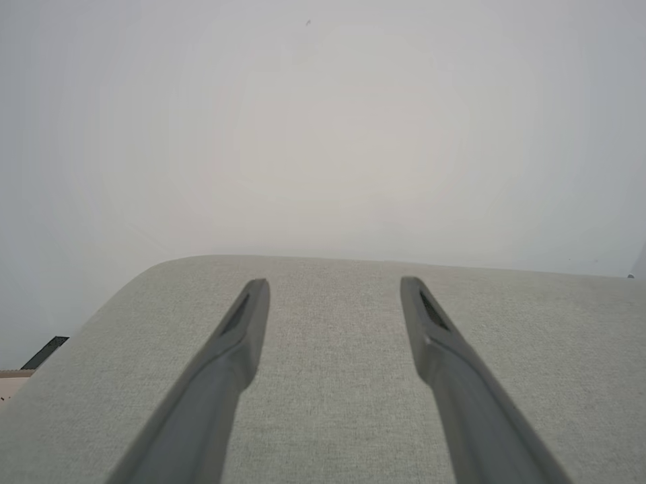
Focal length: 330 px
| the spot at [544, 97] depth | 53.2 centimeters |
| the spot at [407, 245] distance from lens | 67.7 centimeters |
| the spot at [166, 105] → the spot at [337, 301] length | 45.3 centimeters |
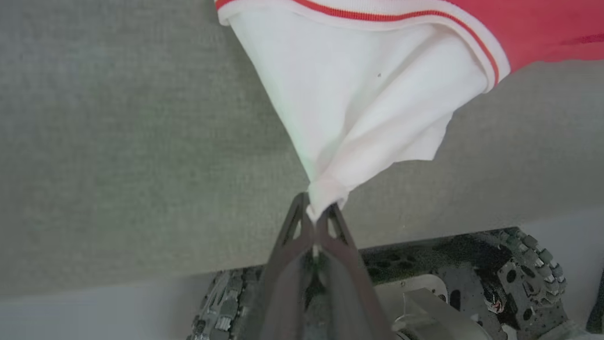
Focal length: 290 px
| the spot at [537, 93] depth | 17.6 centimeters |
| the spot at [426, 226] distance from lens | 18.7 centimeters |
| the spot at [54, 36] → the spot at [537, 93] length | 27.9 centimeters |
